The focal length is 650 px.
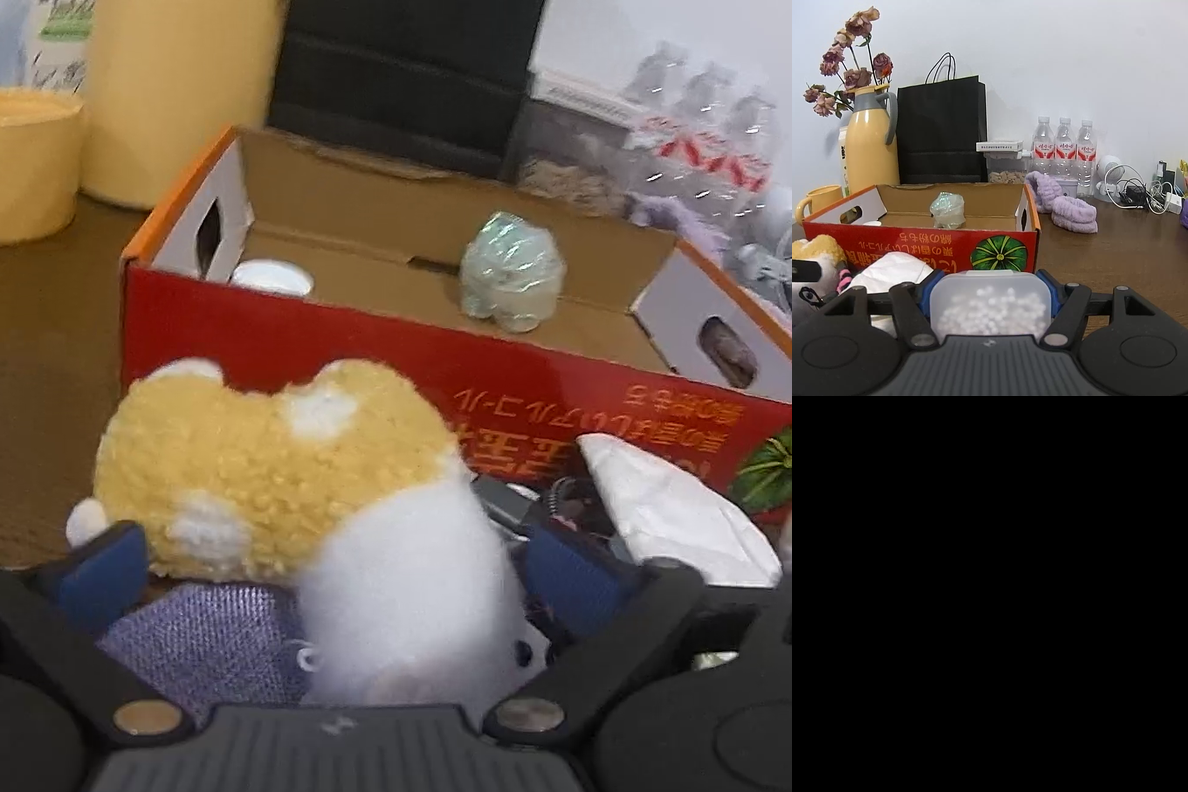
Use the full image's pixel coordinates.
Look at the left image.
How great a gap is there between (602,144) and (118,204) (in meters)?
0.40

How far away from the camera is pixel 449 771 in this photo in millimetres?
54

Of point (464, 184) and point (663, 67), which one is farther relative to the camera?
point (663, 67)

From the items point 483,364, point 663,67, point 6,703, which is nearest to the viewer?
point 6,703

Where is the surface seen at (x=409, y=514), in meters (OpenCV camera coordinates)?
(0.003, 0.029, 0.156)

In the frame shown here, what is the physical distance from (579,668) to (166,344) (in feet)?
0.57

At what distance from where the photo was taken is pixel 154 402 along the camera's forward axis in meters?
0.17

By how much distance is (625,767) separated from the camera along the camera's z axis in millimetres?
52

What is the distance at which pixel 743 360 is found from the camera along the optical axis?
1.144 ft

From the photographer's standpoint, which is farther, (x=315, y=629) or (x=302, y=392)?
(x=302, y=392)

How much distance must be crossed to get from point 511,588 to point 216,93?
0.37 m

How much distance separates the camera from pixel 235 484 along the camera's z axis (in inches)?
6.17

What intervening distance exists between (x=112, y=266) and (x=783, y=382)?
0.38m

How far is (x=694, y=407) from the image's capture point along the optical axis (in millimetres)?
238

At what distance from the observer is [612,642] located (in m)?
0.08

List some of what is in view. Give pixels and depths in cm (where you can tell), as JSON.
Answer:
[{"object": "yellow mug", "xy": [5, 177], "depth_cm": 30.3}, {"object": "white lid", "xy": [270, 277]}, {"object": "purple cloth", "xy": [205, 639]}, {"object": "yellow thermos", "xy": [188, 1], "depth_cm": 33.9}, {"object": "red cardboard box", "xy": [519, 395], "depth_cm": 22.7}]

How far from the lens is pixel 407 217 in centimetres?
41.9

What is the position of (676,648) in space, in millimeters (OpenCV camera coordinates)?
(40, 35, 80)
